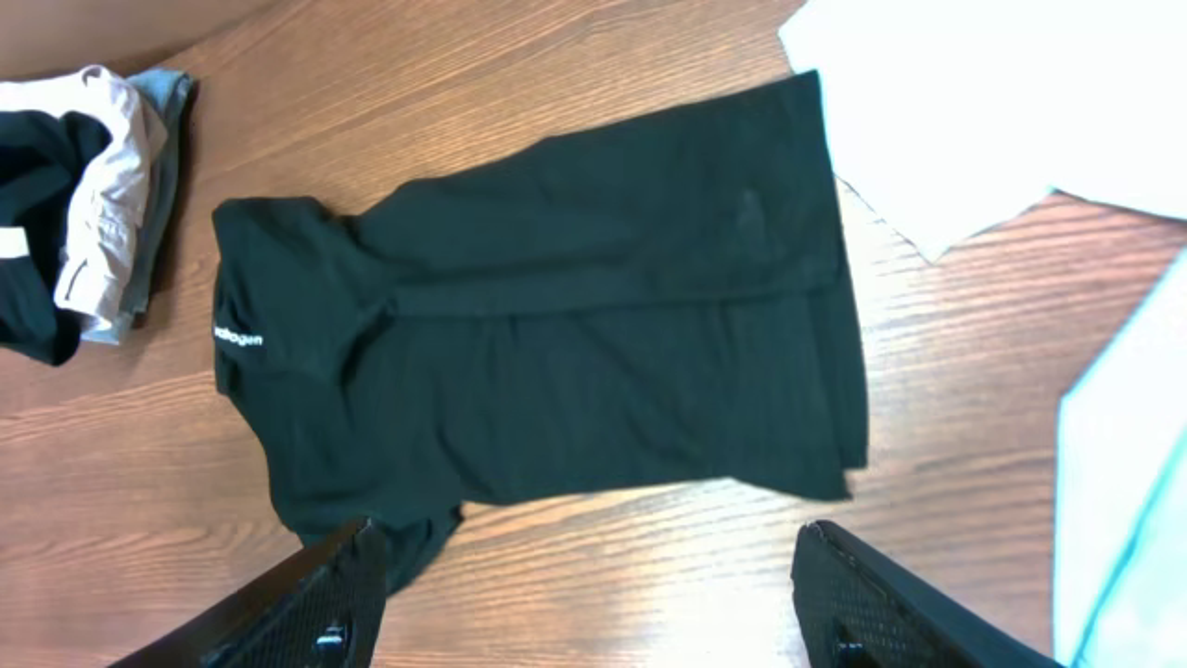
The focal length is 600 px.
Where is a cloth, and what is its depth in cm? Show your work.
Position in the image: (566, 327)
Edges: (503, 160), (569, 493)
Size in the image = sqrt((569 - 503)^2 + (493 - 160)^2) = 339 px
Real size ≈ 28.2 cm
Depth = focal length * real size / size in the image = 600 * 28.2 / 339 = 49.9 cm
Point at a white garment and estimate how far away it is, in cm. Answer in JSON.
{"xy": [108, 197], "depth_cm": 58.3}
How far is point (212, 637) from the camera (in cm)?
5.8
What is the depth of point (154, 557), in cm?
64.8
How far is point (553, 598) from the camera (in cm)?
47.4
